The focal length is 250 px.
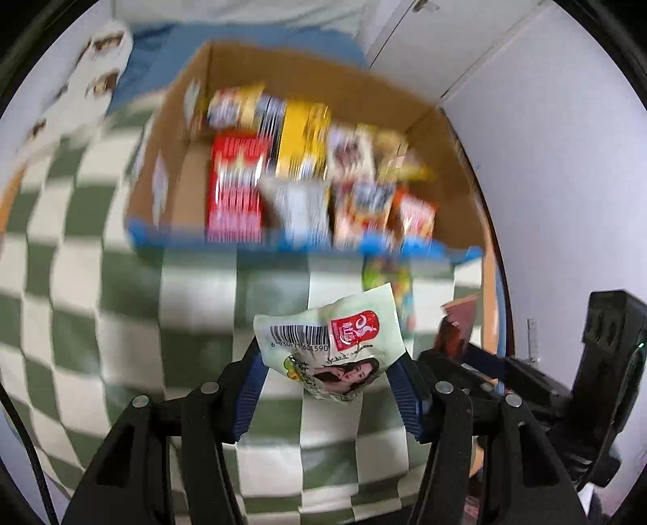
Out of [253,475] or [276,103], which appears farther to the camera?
[276,103]

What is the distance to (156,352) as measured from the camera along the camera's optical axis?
203 mm

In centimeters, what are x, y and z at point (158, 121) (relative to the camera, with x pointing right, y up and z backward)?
(-13.0, 11.9, -13.4)

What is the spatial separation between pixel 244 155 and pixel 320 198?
0.093 m

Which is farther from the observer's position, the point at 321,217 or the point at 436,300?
the point at 436,300

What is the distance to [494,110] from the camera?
126.7cm

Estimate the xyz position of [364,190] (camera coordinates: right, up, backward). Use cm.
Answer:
(4.5, 9.2, -26.2)

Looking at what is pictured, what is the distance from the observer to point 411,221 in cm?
28.0

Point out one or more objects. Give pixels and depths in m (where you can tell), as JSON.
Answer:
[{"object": "open cardboard box", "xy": [452, 162], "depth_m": 0.276}, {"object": "green-and-white checked cloth", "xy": [81, 291]}, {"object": "pale green snack packet", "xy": [331, 343], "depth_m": 0.092}]

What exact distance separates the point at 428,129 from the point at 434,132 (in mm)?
16

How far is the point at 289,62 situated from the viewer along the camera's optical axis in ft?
0.725

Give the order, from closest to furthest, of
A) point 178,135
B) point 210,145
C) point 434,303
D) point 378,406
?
point 178,135, point 210,145, point 378,406, point 434,303

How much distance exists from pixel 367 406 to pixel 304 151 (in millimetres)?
320

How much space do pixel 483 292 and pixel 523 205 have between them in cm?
153.6

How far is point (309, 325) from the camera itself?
0.092 meters

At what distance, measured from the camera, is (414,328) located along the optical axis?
1.044ft

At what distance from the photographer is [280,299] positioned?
261 mm

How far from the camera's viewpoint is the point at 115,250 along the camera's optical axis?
0.191 metres
